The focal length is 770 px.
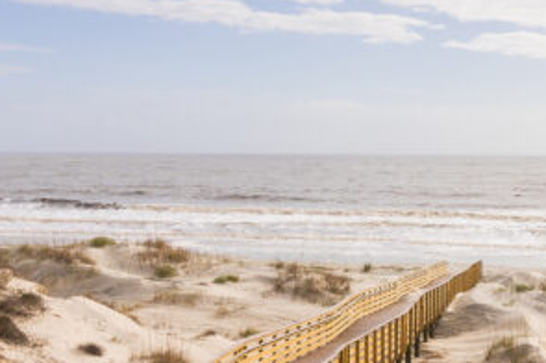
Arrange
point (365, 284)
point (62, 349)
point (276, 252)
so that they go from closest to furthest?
point (62, 349) < point (365, 284) < point (276, 252)

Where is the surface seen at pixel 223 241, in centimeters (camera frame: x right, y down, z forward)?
(-301, 391, 5058)

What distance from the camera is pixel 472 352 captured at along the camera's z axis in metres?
21.4

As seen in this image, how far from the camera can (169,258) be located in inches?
1430

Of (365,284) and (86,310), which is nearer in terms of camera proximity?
(86,310)

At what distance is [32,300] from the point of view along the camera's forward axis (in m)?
19.9

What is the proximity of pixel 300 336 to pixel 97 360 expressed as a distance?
15.5 feet

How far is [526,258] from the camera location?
43.0 meters

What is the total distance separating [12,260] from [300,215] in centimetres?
3464

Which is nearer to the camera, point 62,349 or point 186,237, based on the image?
point 62,349

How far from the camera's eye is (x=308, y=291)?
29010 millimetres

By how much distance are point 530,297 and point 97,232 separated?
35.9 meters

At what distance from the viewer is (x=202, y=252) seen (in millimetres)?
43385

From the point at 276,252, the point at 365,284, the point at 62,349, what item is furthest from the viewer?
the point at 276,252

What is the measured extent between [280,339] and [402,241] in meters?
35.9

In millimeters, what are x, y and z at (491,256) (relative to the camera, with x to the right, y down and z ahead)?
(13040, 4557, 44415)

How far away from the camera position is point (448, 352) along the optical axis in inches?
858

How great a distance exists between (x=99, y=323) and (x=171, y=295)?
760cm

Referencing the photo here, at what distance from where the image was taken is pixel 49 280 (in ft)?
107

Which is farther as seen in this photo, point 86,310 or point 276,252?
point 276,252

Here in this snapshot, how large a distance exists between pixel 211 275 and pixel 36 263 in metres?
7.50

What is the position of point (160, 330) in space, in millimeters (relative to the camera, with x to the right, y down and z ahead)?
(-3066, 4225, 22576)

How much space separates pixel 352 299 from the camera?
21265mm
